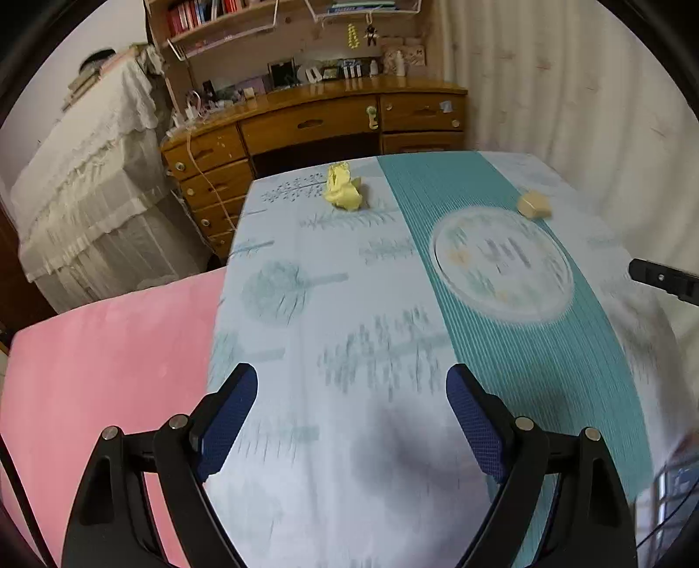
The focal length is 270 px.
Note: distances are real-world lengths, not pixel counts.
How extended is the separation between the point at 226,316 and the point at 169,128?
1.118 m

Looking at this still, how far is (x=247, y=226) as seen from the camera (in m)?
0.394

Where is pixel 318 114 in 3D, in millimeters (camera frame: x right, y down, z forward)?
(-104, -625, 776)

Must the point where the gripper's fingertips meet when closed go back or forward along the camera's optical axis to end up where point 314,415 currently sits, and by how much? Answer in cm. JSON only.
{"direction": "forward", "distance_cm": 8.8}

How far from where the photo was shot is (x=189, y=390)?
37.2 cm

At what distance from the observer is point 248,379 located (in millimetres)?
103

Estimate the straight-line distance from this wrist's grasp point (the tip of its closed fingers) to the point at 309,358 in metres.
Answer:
0.130

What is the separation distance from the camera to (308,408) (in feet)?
0.730

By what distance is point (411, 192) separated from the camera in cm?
39.8

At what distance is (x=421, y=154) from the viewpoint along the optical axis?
480 mm

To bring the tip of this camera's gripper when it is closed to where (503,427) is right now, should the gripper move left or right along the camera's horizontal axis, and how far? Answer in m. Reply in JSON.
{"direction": "right", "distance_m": 0.049}

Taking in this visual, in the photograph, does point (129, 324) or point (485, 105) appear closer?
point (129, 324)

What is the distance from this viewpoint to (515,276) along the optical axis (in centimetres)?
28.0

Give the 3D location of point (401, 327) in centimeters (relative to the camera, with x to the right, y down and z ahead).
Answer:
(5.2, 3.2, 26.1)

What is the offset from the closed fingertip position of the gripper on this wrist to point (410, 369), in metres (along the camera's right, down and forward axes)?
(0.057, 0.033, 0.104)

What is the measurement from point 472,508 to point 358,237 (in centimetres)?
33.0

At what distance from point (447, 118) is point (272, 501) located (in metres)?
1.143

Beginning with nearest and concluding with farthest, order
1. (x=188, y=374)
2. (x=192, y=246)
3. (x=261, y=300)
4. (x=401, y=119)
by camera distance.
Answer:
(x=261, y=300)
(x=188, y=374)
(x=401, y=119)
(x=192, y=246)

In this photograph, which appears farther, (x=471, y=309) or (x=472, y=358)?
(x=471, y=309)

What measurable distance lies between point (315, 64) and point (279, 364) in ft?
4.401

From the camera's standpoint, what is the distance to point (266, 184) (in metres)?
0.471

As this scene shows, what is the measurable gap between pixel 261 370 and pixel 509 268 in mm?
306

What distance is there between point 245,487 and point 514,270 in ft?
1.221

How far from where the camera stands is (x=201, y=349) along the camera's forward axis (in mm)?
415

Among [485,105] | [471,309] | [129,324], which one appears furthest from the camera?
[485,105]

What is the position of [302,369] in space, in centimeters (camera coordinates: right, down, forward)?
(-4.3, 7.1, 24.6)
